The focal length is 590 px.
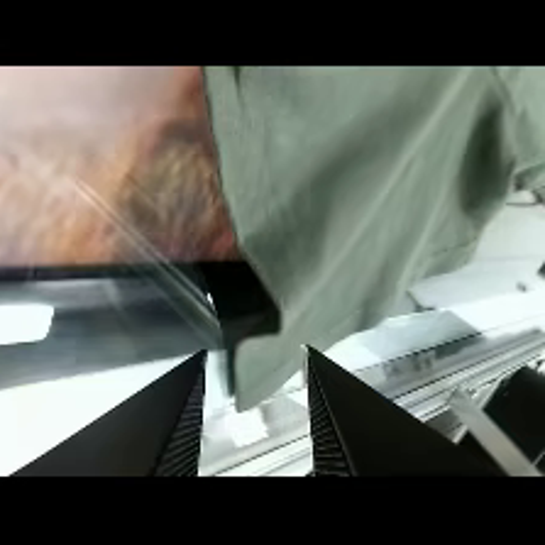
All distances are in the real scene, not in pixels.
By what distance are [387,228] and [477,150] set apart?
2.85 inches

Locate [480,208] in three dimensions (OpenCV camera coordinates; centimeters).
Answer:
(12.3, -3.8, 35.2)

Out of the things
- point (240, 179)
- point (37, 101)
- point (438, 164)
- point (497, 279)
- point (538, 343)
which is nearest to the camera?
point (37, 101)

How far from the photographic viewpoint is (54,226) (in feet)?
0.600

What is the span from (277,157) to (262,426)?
0.537 feet

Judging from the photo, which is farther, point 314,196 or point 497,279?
point 497,279

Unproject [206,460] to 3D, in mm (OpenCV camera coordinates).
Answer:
(-34, 97, 301)

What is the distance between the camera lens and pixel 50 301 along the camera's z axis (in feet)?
0.648

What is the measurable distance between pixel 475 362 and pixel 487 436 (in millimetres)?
99

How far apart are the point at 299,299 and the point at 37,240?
0.121 metres

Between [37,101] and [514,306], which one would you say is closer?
[37,101]

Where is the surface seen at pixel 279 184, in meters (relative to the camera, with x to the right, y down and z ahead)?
(0.003, -0.034, 0.230)

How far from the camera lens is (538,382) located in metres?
0.643

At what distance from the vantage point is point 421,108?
0.257 metres

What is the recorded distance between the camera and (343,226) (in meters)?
0.256

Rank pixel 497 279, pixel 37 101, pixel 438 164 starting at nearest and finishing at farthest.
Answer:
pixel 37 101, pixel 438 164, pixel 497 279

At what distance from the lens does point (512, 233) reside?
1.455 ft

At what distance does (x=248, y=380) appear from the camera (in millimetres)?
280

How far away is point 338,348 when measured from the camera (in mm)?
334

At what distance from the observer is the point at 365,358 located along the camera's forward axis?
370mm

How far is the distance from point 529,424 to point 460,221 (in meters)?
0.364

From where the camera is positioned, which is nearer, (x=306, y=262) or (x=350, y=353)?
(x=306, y=262)

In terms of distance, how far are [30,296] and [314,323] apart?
146 mm
